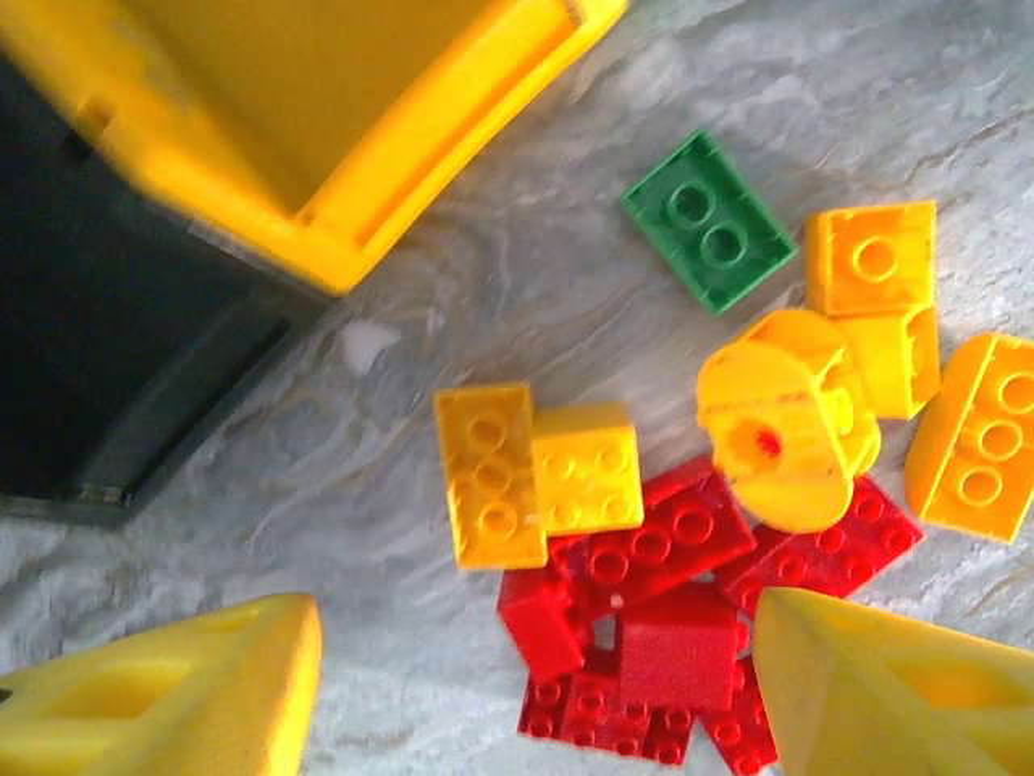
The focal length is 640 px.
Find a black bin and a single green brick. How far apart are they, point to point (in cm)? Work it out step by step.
Black bin: pixel (113, 356), depth ≈ 23.7 cm
Single green brick: pixel (708, 219), depth ≈ 19.6 cm
Difference across the image ≈ 21.6 cm
Depth difference = 23.7 − 19.6 = 4.1 cm
Straight-line distance = √(difference across the image² + depth difference²) = √(21.6² + 4.1²) = 22.0 cm
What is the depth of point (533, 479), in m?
0.216
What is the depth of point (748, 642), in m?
0.215
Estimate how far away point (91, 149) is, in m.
0.145
